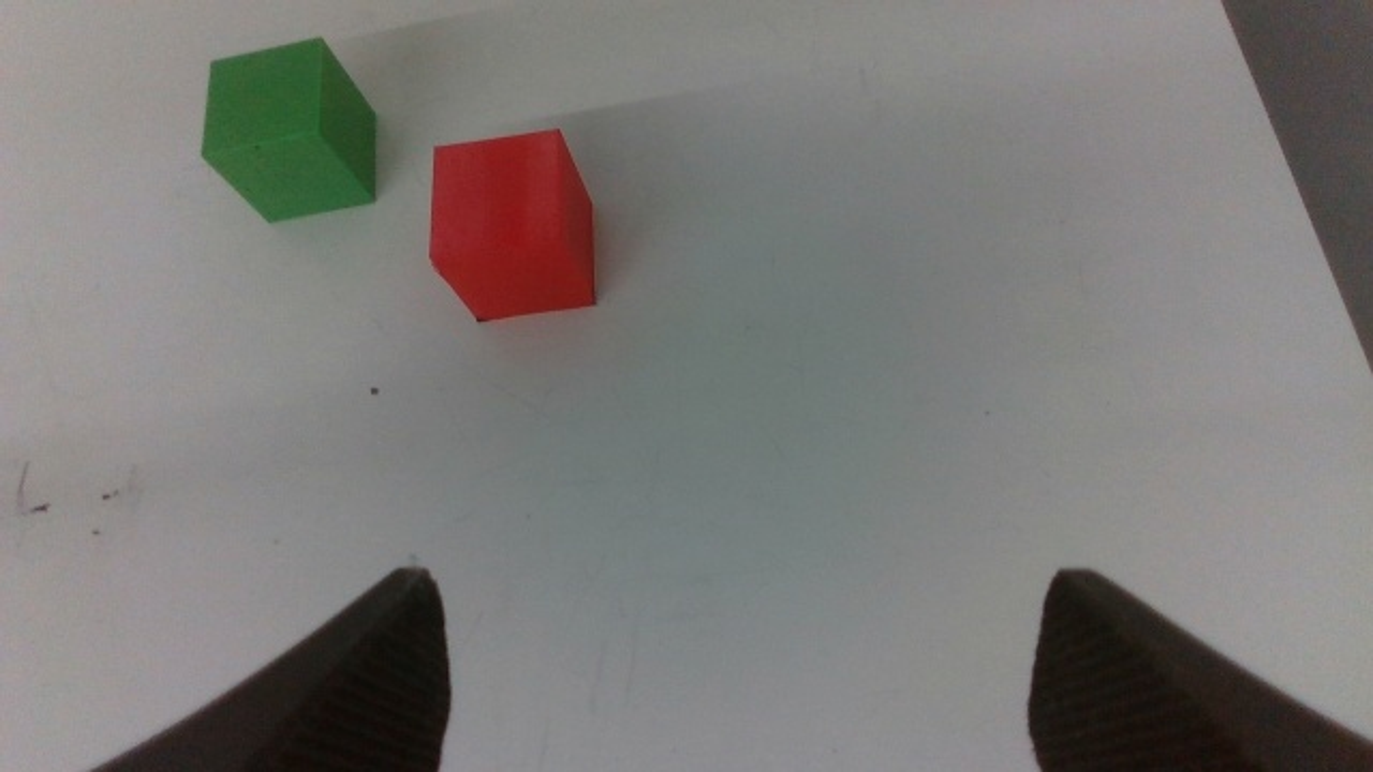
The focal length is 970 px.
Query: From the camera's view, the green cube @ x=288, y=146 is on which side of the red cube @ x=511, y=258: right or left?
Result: Left.
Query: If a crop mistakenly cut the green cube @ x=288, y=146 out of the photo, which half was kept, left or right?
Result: Right.
